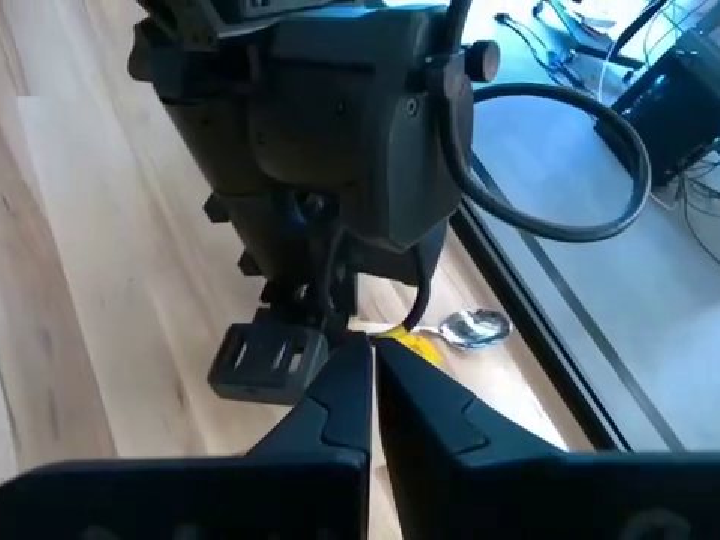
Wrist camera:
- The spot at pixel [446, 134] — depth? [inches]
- Roughly 6.9 in.
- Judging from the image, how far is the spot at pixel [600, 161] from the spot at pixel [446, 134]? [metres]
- Just about 2.824 m.
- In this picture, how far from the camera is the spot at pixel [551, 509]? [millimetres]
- Around 40 mm.
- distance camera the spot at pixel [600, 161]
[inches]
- Around 104.3 in.
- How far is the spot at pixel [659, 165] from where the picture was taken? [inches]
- About 104.1 in.
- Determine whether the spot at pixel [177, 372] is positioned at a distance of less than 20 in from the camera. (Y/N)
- Y.
